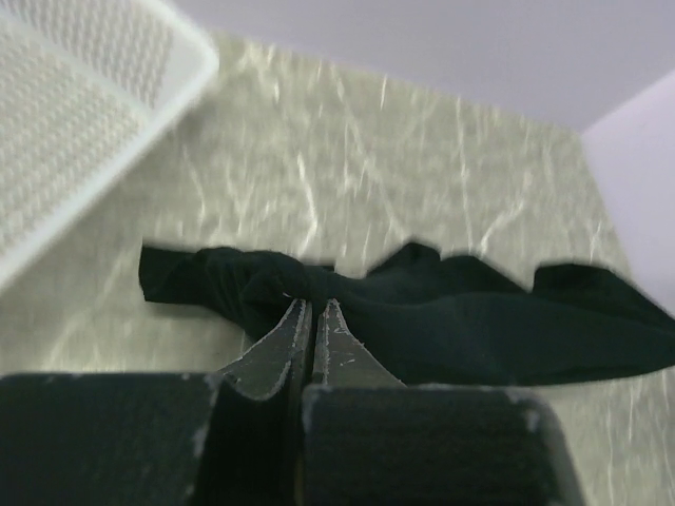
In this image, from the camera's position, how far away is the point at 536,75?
2.260 ft

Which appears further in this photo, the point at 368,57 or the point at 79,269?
the point at 368,57

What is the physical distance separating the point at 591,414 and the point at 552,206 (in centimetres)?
33.9

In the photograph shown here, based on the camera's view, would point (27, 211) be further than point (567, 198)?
No

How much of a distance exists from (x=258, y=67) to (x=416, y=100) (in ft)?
0.835

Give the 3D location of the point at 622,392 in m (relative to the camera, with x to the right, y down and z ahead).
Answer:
(0.425, 0.203, 0.605)

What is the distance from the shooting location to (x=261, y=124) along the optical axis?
48.7 centimetres

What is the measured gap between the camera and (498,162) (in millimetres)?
682

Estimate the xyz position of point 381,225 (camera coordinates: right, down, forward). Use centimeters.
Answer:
(5.6, -3.8, 51.2)

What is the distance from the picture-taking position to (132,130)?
0.406m

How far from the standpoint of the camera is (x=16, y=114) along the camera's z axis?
35.9 cm

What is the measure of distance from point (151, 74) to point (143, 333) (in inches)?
9.57

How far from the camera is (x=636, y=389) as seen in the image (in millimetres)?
622

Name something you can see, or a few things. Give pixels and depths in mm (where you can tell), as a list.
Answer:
- gathered fabric (475, 316)
- veined stone (369, 158): 548 mm

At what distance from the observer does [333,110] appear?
0.552 m

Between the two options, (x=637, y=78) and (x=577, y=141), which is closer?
(x=637, y=78)

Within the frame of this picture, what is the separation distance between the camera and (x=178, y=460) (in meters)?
0.031

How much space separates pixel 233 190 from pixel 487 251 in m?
0.362
